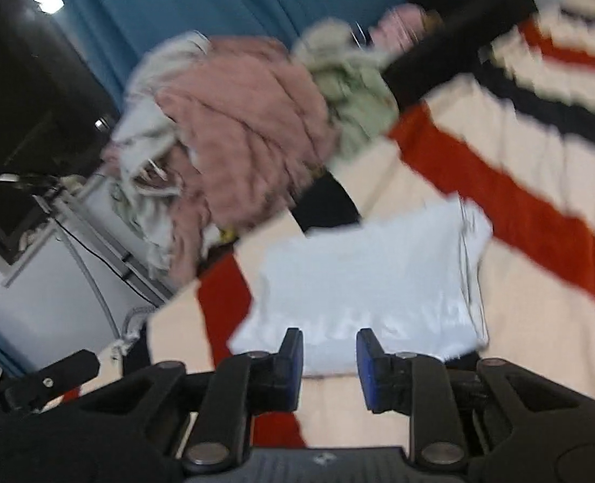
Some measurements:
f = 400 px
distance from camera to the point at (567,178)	15.5 in
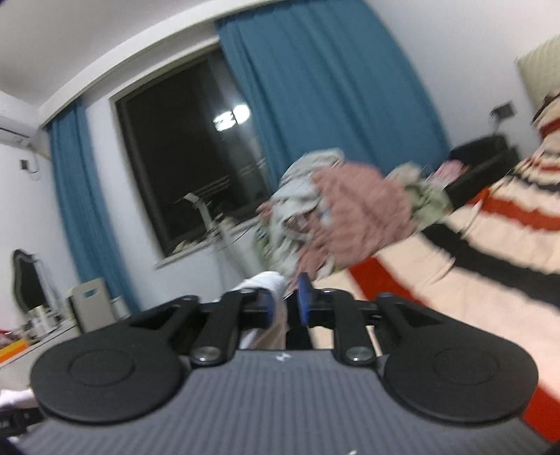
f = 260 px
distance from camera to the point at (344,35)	67.2 in
